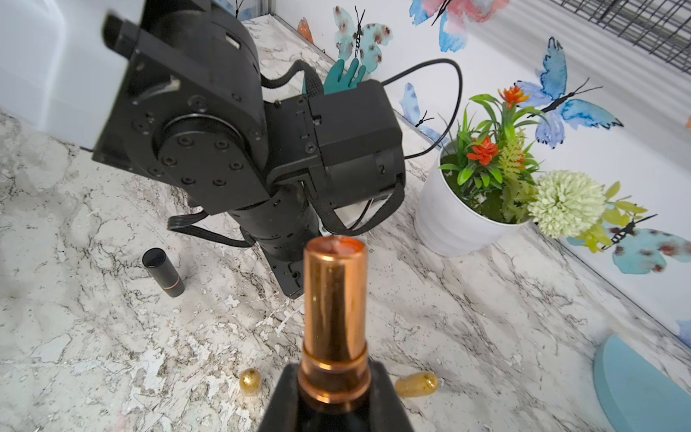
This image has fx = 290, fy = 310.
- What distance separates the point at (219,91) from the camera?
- 0.100 m, roughly.
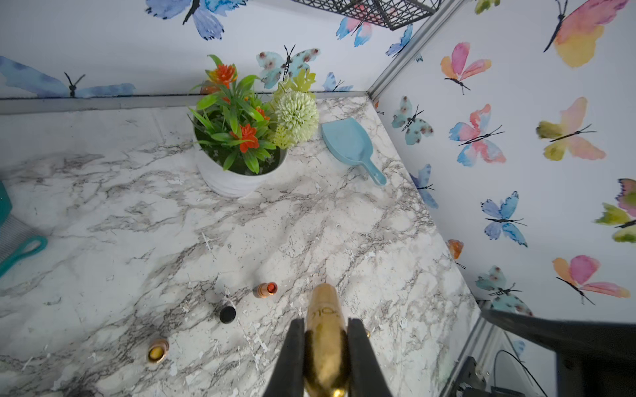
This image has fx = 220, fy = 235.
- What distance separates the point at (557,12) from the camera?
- 0.446 m, roughly.
